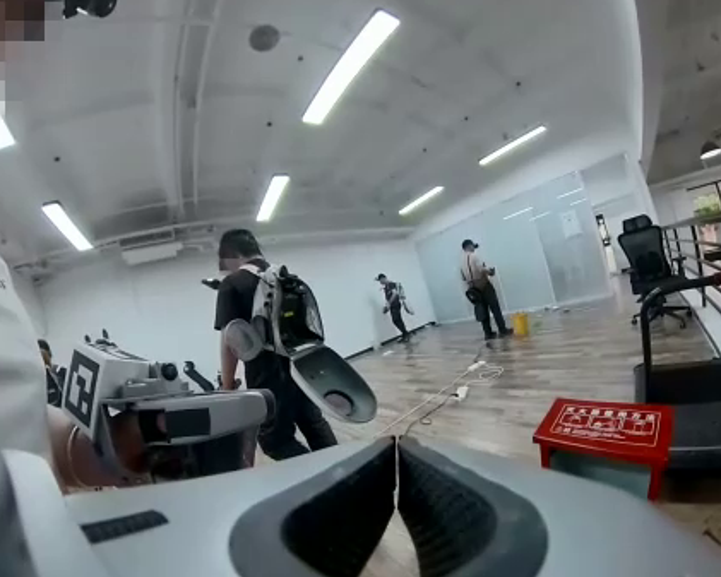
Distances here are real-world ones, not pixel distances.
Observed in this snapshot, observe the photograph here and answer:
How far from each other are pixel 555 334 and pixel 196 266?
587.5cm

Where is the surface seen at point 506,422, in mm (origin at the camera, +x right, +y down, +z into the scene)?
(960, 892, 1426)

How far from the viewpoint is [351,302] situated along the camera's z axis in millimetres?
5872

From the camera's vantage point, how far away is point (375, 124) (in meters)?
3.833

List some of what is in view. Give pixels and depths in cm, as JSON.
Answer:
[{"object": "red box", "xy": [605, 442], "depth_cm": 39.8}]

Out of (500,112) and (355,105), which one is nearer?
(355,105)

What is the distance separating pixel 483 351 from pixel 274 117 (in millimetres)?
4142

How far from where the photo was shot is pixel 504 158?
462.3 centimetres

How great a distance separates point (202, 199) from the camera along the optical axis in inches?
164.48

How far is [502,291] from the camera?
504.3 cm

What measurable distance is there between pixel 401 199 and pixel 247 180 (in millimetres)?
3626

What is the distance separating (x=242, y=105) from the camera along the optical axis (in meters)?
2.729

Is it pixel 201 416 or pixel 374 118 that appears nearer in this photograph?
pixel 201 416

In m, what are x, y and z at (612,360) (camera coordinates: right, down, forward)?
(2.098, 0.569, 1.524)

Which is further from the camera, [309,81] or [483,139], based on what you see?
[483,139]

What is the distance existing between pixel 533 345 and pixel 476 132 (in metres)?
4.088

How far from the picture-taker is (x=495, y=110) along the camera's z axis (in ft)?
12.297

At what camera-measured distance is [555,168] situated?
3.871 metres
